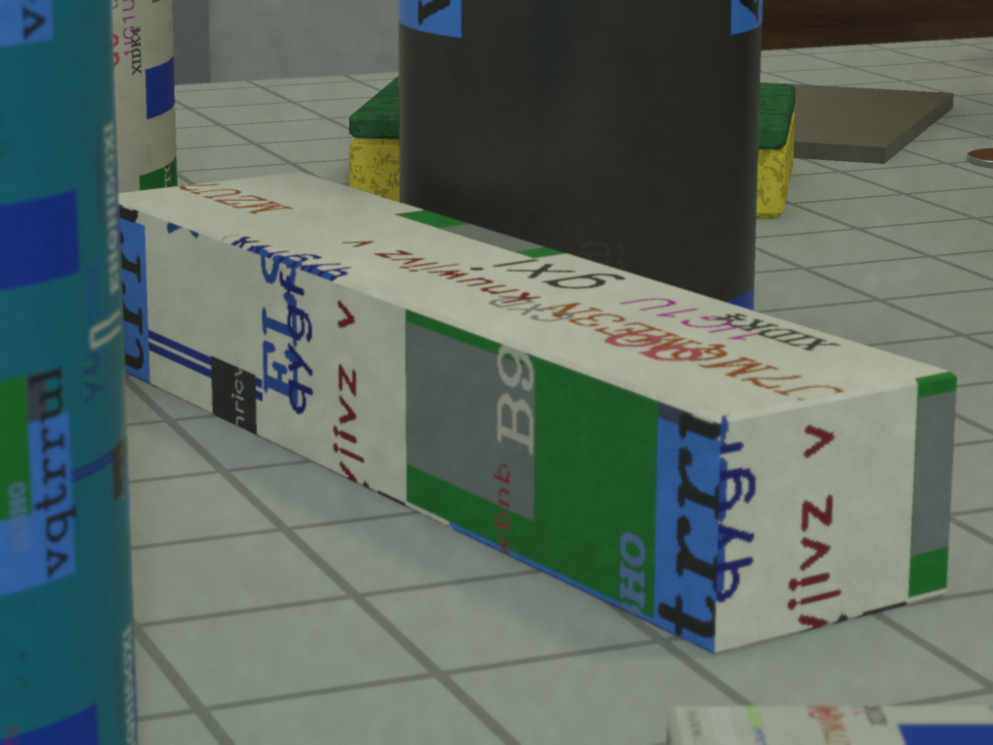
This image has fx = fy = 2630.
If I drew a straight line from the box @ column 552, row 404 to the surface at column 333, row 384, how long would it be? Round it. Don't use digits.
Seven centimetres
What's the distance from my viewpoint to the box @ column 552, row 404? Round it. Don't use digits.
Forty centimetres
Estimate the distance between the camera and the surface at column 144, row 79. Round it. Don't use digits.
Fifty-six centimetres
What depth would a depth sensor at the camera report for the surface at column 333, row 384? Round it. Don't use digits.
Forty-six centimetres
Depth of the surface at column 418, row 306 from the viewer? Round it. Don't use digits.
Forty-three centimetres
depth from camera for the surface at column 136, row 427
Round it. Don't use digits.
Forty-nine centimetres
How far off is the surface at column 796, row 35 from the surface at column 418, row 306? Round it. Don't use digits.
One hundred fifty-five centimetres
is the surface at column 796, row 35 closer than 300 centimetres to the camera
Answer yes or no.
Yes
